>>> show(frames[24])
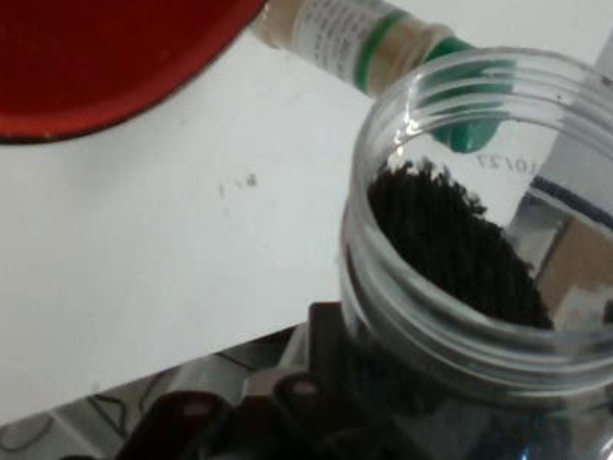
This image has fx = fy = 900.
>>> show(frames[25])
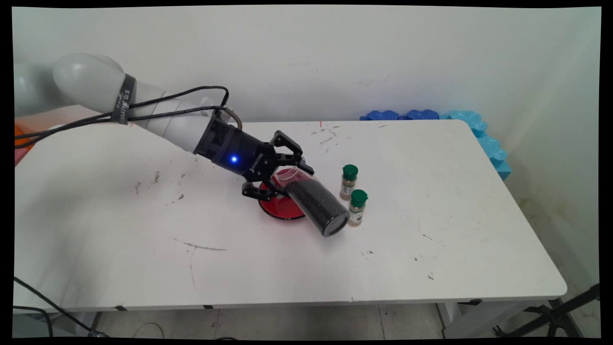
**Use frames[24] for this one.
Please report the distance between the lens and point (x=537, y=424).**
6.0 in

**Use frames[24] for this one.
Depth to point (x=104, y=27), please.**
9.7 in

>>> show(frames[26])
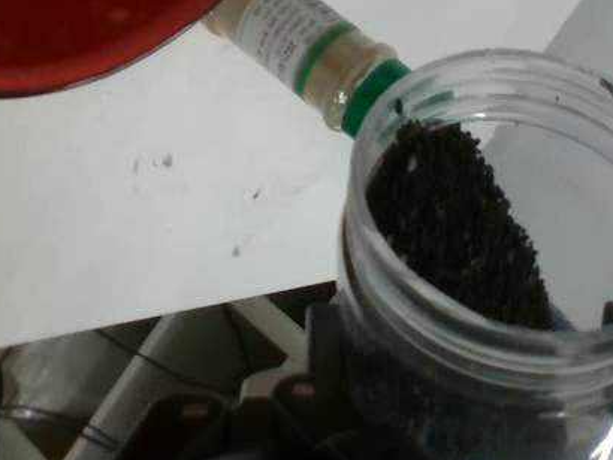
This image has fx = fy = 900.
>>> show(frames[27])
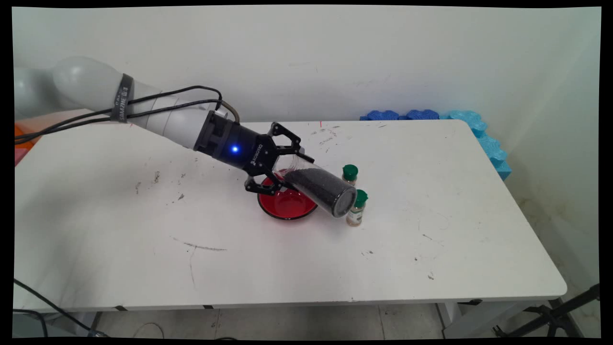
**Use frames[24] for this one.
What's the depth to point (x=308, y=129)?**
17.1 in

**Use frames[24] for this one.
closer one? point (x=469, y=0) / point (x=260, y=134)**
Point (x=260, y=134)

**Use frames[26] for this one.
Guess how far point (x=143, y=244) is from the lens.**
17.6 in

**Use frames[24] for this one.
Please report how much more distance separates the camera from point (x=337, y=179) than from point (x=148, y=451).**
14.1 in

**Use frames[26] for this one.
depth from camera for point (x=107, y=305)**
18.2 in

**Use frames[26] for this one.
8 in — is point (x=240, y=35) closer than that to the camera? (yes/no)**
No

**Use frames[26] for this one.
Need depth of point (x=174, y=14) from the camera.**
10.0 in

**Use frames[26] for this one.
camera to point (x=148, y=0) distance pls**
9.9 in

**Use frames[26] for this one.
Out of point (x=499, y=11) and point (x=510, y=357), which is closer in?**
Point (x=510, y=357)

